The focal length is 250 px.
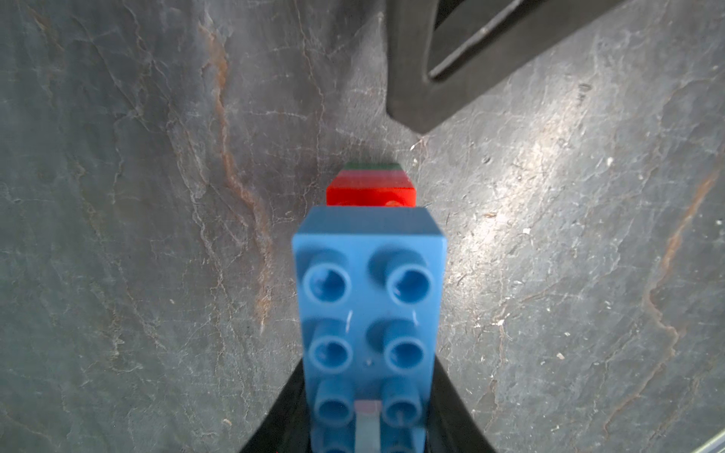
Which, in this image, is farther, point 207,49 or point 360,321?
point 207,49

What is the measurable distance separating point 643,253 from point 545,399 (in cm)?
12.5

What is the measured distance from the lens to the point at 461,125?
0.437 feet

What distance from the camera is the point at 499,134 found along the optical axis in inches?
5.29

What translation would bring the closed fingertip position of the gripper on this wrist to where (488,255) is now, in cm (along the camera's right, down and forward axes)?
(7.6, -3.0, 6.3)

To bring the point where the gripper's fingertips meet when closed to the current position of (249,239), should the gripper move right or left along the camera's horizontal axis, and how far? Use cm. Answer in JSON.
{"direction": "left", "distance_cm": 7.4}

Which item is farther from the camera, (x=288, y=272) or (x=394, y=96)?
(x=288, y=272)

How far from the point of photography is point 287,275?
0.169 m

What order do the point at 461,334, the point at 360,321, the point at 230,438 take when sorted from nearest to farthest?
1. the point at 360,321
2. the point at 461,334
3. the point at 230,438

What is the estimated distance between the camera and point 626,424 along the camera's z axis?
0.671 ft

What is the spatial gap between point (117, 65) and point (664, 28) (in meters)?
0.265

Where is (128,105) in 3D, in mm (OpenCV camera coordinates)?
(-128, -58, 136)

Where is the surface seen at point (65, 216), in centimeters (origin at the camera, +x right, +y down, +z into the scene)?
(-19.0, -0.3, 16.0)

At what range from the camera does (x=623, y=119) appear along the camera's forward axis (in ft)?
0.424

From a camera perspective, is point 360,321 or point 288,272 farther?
point 288,272

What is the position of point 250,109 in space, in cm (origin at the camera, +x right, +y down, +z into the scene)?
(-6.1, -5.6, 13.4)

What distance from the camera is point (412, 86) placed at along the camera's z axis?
0.231 feet

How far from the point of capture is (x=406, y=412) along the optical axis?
2.65 inches

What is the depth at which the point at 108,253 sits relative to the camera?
0.168m

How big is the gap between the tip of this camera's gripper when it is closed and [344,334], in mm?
43

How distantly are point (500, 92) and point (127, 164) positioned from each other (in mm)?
209

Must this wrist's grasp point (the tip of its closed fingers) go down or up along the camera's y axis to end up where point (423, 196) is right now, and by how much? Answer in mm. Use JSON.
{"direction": "up", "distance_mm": 64}

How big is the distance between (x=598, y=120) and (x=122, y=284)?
1.005 feet

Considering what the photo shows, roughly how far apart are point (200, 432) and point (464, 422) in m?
0.276

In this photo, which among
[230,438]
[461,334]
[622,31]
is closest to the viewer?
[622,31]

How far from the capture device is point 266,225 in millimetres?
157

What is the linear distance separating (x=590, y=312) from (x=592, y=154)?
0.102 meters
